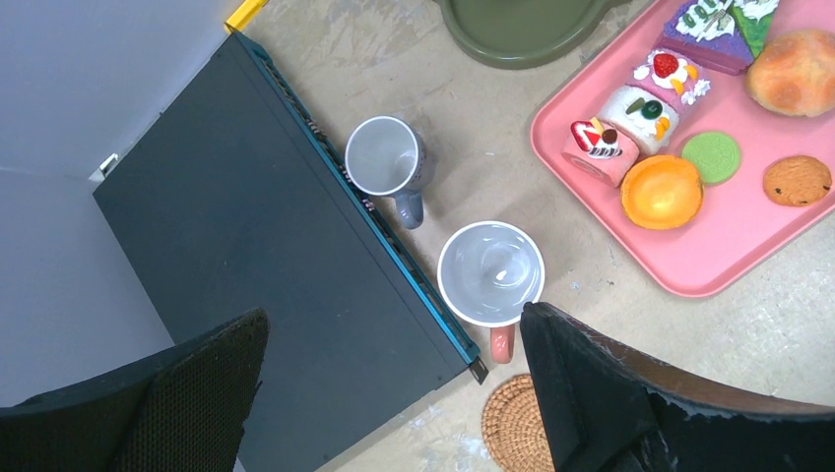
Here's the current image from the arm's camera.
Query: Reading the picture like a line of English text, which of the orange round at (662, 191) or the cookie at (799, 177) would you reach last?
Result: the cookie
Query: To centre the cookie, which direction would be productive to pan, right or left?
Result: right
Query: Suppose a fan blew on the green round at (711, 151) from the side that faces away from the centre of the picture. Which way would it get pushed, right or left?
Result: left
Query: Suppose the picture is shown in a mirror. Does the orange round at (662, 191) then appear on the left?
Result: yes
